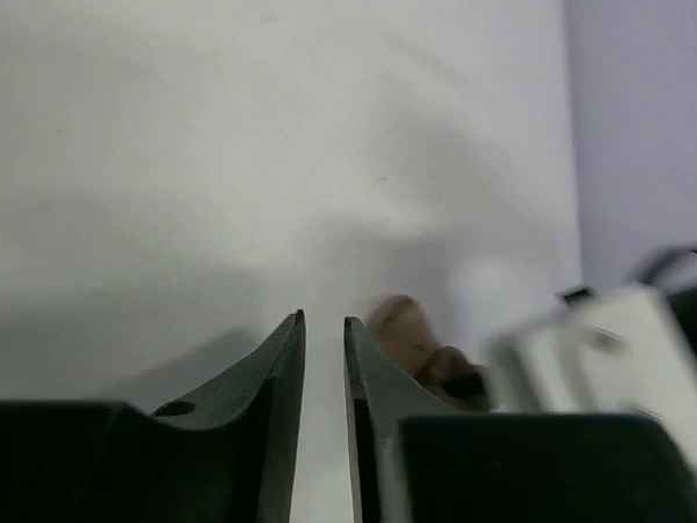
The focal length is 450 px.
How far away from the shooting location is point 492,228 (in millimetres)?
405

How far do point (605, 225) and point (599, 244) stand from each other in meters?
0.029

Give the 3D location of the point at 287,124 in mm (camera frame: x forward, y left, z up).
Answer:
(209, 28, 63)

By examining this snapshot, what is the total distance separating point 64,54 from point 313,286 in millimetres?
131

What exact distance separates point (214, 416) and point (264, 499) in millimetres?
30

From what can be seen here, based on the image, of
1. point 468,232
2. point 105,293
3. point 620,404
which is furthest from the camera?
point 468,232

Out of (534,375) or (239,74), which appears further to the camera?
(239,74)

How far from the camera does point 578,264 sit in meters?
0.665

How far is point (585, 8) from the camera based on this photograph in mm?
694

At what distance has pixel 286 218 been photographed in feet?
0.673

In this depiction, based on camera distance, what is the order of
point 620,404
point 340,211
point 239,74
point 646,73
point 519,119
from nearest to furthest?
1. point 620,404
2. point 239,74
3. point 340,211
4. point 519,119
5. point 646,73

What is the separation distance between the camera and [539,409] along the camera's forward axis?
12.1cm

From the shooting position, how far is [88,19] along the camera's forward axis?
0.141m

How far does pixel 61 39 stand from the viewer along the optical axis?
13.5 centimetres

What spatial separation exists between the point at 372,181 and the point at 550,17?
0.518 metres

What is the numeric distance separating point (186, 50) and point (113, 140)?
4.9cm

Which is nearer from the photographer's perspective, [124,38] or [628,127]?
[124,38]

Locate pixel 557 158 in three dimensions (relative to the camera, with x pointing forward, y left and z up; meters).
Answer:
(0.599, -0.276, 0.135)

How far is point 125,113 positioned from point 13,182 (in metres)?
0.042

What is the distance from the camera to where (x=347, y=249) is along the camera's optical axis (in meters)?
0.239

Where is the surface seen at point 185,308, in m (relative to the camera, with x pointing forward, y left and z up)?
(0.162, 0.059, -0.017)

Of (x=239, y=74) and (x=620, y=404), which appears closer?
(x=620, y=404)

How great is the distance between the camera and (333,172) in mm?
233
